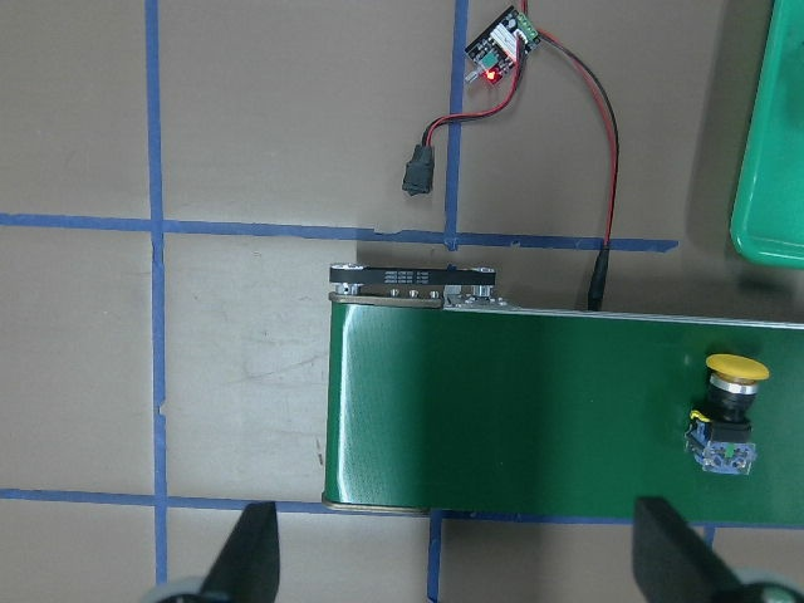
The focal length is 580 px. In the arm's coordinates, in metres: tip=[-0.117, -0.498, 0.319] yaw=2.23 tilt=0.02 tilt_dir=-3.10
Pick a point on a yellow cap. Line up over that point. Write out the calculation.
Yellow cap: pixel (733, 367)
Going straight down, the gripper lands at: (422, 349)
Gap right in the image ~ 0.212 m
Gap up in the image ~ -0.017 m
Image right, in the arm's axes = (cos(yaw), sin(yaw)) = (cos(2.23), sin(2.23)) = (-0.612, 0.790)
Image up, in the arm's axes = (-sin(yaw), cos(yaw)) = (-0.790, -0.612)
Move = gap right * image right + gap up * image up = 0.212 * (-0.612, 0.790) + (-0.017) * (-0.790, -0.612) = (-0.116, 0.178) m
New position = tip + move = (-0.117, -0.498) + (-0.116, 0.178) = (-0.233, -0.320) m
Distance to move = sqrt((-0.116)**2 + 0.178**2) = 0.212 m
Lined up to begin with (within 0.02 m)? 0.212 >= 0.02, so no
